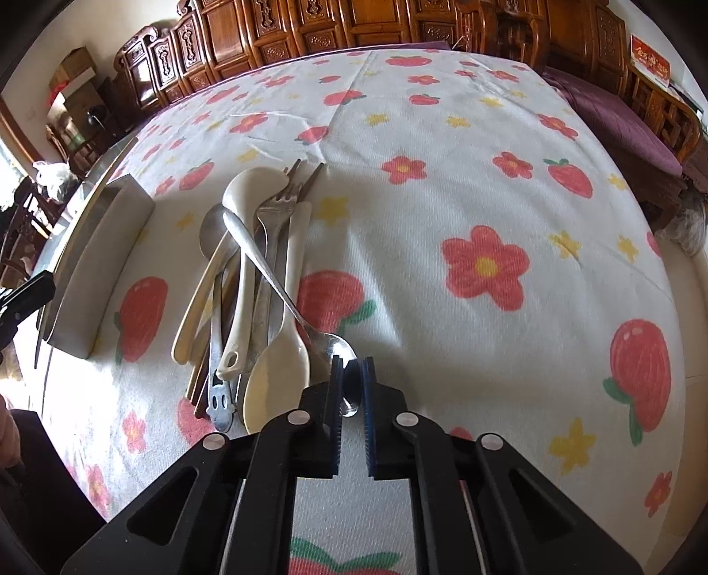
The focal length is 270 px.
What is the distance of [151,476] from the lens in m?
0.118

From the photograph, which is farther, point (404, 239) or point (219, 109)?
point (219, 109)

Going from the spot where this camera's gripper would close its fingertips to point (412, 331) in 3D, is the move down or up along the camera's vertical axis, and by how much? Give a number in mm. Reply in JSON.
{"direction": "up", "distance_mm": 19}

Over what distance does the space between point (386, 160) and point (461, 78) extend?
24.7cm

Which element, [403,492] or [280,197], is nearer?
[403,492]

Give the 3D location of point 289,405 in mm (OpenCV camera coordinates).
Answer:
(-30, 51, 121)

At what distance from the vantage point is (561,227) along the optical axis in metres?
0.145

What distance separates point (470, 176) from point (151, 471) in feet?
1.036

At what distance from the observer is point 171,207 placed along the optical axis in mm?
235

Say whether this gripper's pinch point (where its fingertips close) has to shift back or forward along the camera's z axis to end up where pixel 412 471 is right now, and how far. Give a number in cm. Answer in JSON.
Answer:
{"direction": "back", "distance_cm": 6.5}

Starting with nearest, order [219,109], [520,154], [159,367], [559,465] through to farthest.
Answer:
[559,465]
[159,367]
[520,154]
[219,109]

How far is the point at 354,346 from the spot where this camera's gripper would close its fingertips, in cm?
1.5

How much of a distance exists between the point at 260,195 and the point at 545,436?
0.227 meters

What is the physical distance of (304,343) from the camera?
5.54 inches

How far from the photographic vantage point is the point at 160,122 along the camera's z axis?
1.529 feet

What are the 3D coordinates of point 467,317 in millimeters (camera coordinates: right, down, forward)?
(60, 10, 134)

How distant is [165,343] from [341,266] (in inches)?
5.44

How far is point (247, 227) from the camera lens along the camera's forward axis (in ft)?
0.540

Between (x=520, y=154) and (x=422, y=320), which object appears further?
(x=520, y=154)

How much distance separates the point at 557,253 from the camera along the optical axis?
0.138 m

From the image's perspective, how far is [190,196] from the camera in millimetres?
234

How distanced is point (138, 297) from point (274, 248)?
0.147 metres

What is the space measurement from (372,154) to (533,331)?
0.179 meters

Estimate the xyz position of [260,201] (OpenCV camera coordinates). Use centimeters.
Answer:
(-6.3, -6.6, 17.0)

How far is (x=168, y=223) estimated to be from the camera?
22.3 cm

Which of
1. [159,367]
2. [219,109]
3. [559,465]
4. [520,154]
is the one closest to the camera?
[559,465]

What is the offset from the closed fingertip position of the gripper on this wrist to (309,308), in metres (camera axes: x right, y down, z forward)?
(-0.025, -0.031, 0.023)
